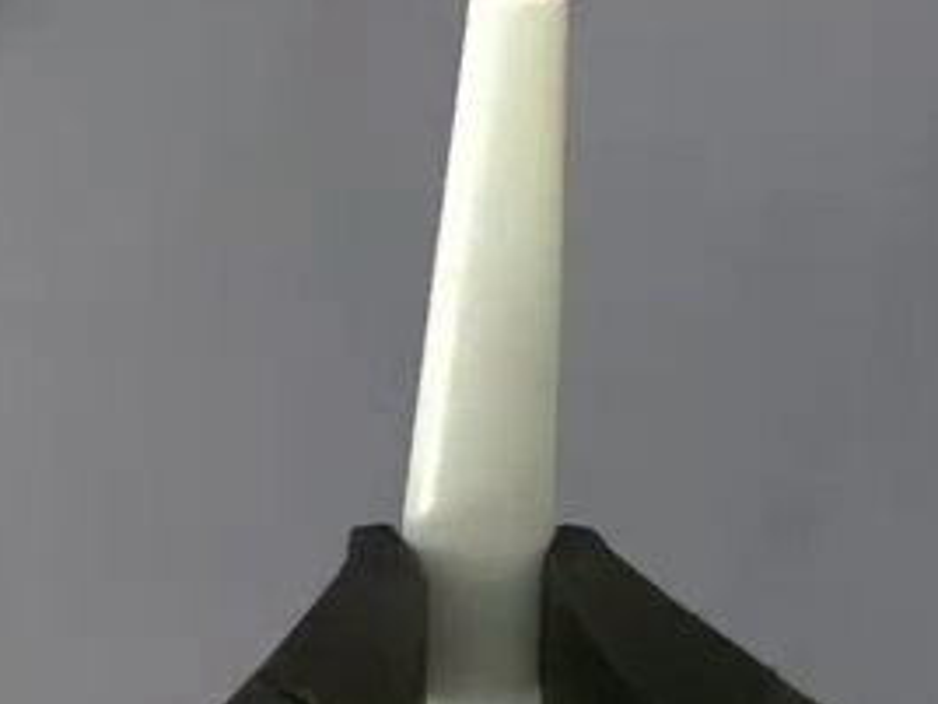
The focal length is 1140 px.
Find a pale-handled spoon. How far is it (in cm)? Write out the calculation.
Position in the image: (495, 197)
Edge pixels: (426, 339), (563, 340)
Apparent size = √((563 - 426)² + (340 - 339)²) = 137 px
True size ≈ 1.1 cm
Distance from the camera = focal length × true size / apparent size = 1140 × 1.1 / 137 = 9.2 cm
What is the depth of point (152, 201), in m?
0.153
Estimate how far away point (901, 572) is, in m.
0.167
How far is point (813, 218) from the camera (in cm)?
15.2
